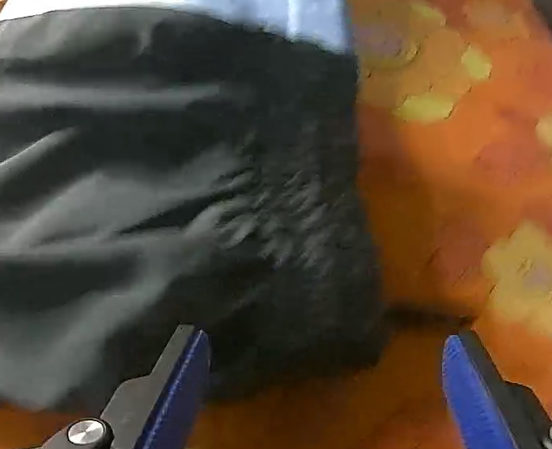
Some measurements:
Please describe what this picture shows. The picture shows a dark, wrinkled piece of fabric with a light blue section at the top, lying on an orange surface with a floral pattern, with the two blue-and-black fingers of a gripper at the lower edge.
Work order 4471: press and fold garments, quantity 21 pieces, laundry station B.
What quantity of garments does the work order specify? The work order specifies 21 pieces.
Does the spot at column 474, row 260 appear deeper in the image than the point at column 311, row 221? Yes
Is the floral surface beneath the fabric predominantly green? No, the floral surface is predominantly orange.
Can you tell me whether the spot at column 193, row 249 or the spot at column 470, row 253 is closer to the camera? The spot at column 193, row 249
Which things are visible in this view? A dark fabric item with a light blue section, an orange floral surface and two gripper fingers are visible.
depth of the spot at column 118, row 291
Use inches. 7.4 inches
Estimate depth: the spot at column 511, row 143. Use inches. 11.5 inches
